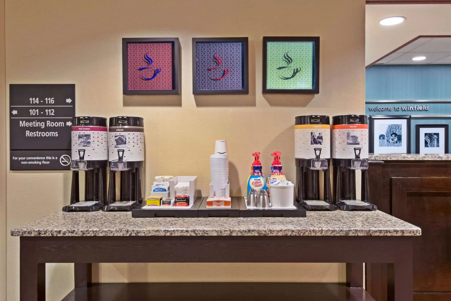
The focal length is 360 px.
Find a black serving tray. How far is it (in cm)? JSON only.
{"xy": [167, 211], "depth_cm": 189.5}
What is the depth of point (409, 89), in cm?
490.5
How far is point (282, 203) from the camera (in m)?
1.924
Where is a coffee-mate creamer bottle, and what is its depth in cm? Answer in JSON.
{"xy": [256, 175], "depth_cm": 202.8}
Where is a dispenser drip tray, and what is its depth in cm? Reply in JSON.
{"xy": [355, 205], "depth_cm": 201.0}
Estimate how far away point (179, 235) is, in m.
1.682
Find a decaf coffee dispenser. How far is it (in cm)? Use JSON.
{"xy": [350, 161], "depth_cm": 205.9}
